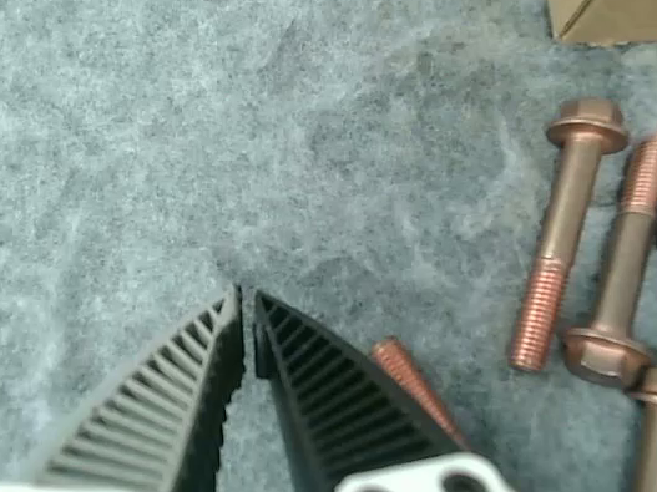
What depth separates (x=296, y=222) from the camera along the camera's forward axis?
0.158 meters

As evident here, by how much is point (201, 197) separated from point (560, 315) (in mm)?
103

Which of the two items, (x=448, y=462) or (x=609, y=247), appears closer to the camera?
(x=448, y=462)

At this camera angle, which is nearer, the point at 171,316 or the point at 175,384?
the point at 175,384

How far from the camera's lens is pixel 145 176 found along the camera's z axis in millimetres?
160

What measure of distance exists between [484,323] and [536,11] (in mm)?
96

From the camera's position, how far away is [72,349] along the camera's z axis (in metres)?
0.150

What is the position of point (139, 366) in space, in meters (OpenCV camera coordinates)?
(-0.034, 0.022, 0.099)

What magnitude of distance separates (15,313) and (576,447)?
15.2 cm

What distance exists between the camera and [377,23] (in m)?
0.171

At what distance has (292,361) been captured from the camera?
10.6 cm

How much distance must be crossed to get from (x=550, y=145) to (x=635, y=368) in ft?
0.210

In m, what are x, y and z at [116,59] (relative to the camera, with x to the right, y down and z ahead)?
(-0.064, -0.057, 0.168)

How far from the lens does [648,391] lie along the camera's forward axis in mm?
140

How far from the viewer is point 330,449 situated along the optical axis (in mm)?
87

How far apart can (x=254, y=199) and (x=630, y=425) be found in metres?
0.115

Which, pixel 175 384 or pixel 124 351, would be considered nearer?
pixel 175 384

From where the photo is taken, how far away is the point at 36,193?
0.158 m

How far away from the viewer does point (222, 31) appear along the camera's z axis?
170mm

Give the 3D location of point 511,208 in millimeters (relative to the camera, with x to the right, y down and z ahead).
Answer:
(51, -10, 160)
